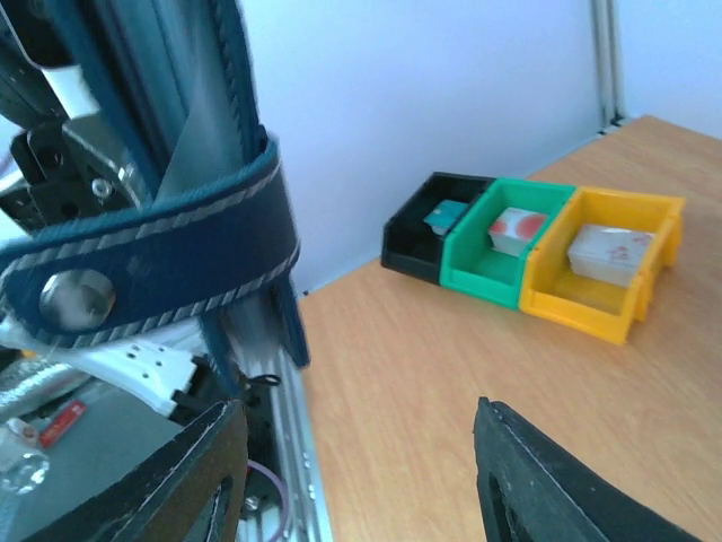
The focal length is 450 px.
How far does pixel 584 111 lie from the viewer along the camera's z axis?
0.80m

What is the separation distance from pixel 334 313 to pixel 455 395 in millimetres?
261

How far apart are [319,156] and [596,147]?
464 millimetres

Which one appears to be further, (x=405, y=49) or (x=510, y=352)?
(x=405, y=49)

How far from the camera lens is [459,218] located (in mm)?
631

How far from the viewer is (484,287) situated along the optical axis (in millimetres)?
571

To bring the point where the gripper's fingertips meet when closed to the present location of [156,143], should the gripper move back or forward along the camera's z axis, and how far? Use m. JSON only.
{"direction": "back", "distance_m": 0.017}

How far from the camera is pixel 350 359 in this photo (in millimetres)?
634

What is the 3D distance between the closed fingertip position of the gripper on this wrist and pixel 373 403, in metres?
0.49

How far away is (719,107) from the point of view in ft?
2.02

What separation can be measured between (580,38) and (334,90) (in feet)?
1.37

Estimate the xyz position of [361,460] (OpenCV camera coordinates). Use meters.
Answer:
(0.004, 0.224, 0.515)

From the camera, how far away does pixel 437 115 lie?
735 millimetres

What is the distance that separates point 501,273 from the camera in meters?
0.62

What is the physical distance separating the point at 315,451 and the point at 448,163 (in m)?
0.52

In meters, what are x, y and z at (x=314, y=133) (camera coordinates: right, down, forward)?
(-0.069, -0.212, 0.702)

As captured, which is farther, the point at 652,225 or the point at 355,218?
the point at 355,218

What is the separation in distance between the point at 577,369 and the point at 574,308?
6.7cm

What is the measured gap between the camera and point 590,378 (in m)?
0.47

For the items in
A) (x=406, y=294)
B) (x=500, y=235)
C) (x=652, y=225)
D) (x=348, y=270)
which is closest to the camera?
(x=652, y=225)

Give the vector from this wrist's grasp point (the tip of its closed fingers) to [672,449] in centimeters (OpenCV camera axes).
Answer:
(28.2, 12.9, 29.7)

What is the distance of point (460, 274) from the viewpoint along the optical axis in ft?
1.96

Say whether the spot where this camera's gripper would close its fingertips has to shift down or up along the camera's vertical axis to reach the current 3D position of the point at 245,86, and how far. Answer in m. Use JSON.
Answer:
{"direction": "up", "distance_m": 0.066}

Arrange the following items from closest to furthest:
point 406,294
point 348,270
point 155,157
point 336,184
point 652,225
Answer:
point 155,157 → point 652,225 → point 406,294 → point 336,184 → point 348,270

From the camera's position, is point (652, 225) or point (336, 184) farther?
point (336, 184)

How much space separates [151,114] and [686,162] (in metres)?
0.76

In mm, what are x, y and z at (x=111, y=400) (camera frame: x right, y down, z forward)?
(-447, 240, 796)
